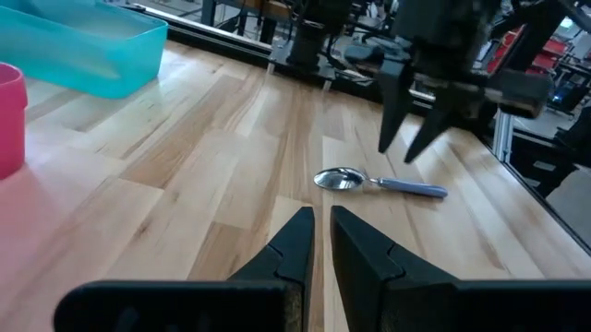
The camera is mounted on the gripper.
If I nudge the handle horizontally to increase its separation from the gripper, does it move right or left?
right

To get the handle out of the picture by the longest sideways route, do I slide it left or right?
left

